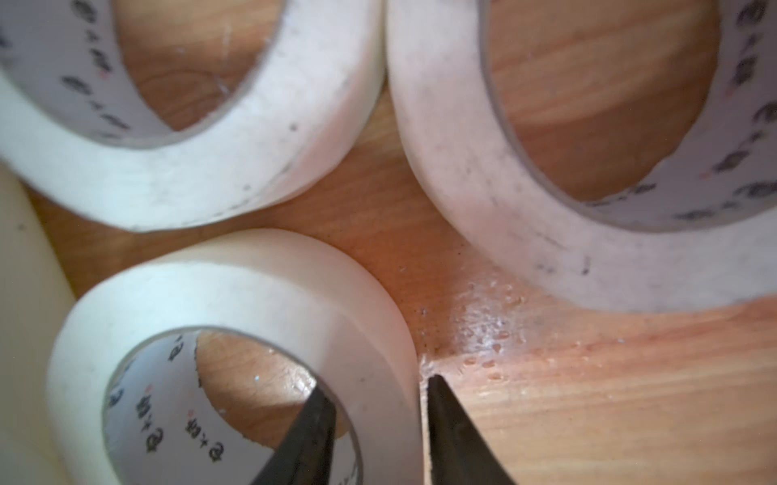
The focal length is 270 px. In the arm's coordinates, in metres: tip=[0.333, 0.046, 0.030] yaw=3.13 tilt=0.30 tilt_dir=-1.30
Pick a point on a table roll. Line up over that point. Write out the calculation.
Table roll: at (236, 285)
Spot straight below the gripper: (382, 392)
Error right in the picture ≈ -0.036 m
Error up in the picture ≈ 0.043 m
Picture right, in the arm's axes = (cos(yaw), sin(yaw)) = (cos(3.13), sin(3.13)) = (-1.000, 0.012)
Picture up, in the arm's axes = (-sin(yaw), cos(yaw)) = (-0.012, -1.000)
Move = error right × picture right + error up × picture up = -0.036 × (-1.000, 0.012) + 0.043 × (-0.012, -1.000) = (0.035, -0.043) m
New position = tip + move = (0.333, 0.046) + (0.035, -0.043) = (0.368, 0.003) m
Length of the move = √(0.035² + (-0.043)²) = 0.055 m
Lined up before the move (within 0.02 m)? 0.055 ≥ 0.02, so no
